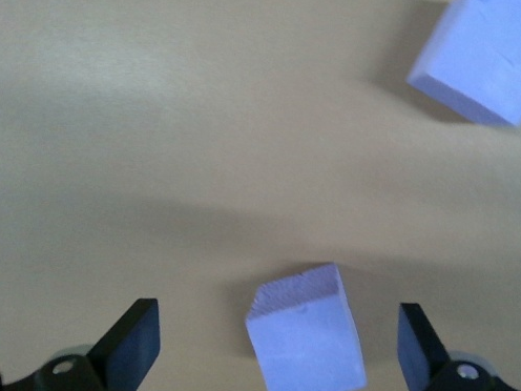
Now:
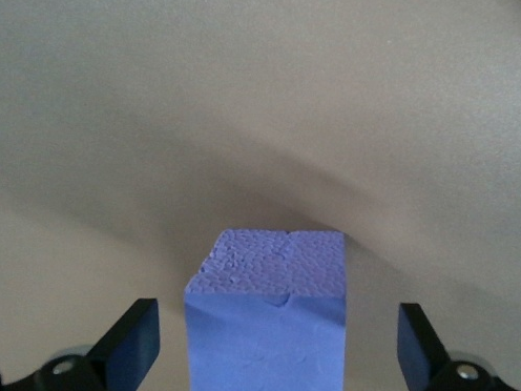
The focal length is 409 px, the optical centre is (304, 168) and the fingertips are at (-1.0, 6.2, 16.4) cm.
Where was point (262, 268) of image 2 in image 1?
[288, 296]
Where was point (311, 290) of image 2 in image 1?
[319, 298]
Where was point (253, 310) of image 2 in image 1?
[289, 320]
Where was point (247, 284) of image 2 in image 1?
[281, 306]
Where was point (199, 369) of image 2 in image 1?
[267, 371]
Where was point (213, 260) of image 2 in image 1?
[257, 302]
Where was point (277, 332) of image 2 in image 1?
[307, 330]
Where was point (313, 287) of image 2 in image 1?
[320, 296]
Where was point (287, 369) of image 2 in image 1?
[321, 352]
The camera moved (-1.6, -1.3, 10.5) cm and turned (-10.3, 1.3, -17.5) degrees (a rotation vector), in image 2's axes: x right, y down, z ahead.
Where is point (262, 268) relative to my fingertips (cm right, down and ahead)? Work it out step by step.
In image 1: (288, 296)
Lens distortion: small
Corrected for the turn = (288, 296) rotated by (10.3, -1.3, 17.5) degrees = (254, 208)
Parallax in y = 208 - 268 = -60 px
Pixels from centre = 208 - 168 = 40 px
Depth = (focal length * move down - pixels from centre * move ahead) / parallax = (409 * (-1.3) - 40 * 10.5) / (-60) = (-531.7 - 420) / (-60) = -951.7 / (-60) = 15.9 cm
Right of the camera = (x - centre x) * depth / focal length = (262 - 304) * 15.9 / 409 = -1.6 cm
Down from the camera = (y - centre y) * depth / focal length = (268 - 168) * 15.9 / 409 = 3.9 cm
Offset = (right, down, depth) - fingertips = (-1.6, 3.9, 15.9) - (-1.0, 6.2, 16.4) = (-0.6, -2.3, -0.5) cm
Is that point where the fingertips would close? no
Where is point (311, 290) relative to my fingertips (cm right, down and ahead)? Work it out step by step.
In image 1: (319, 298)
Lens distortion: small
Corrected for the turn = (319, 298) rotated by (10.3, -1.3, 17.5) degrees = (282, 219)
Parallax in y = 219 - 290 = -71 px
Pixels from centre = 219 - 168 = 51 px
Depth = (focal length * move down - pixels from centre * move ahead) / parallax = (409 * (-1.3) - 51 * 10.5) / (-71) = (-531.7 - 535.5) / (-71) = -1067.2 / (-71) = 15.0 cm
Right of the camera = (x - centre x) * depth / focal length = (311 - 304) * 15.0 / 409 = 0.3 cm
Down from the camera = (y - centre y) * depth / focal length = (290 - 168) * 15.0 / 409 = 4.5 cm
Offset = (right, down, depth) - fingertips = (0.3, 4.5, 15.0) - (-1.0, 6.2, 16.4) = (1.3, -1.7, -1.4) cm
Is that point where the fingertips would close? maybe
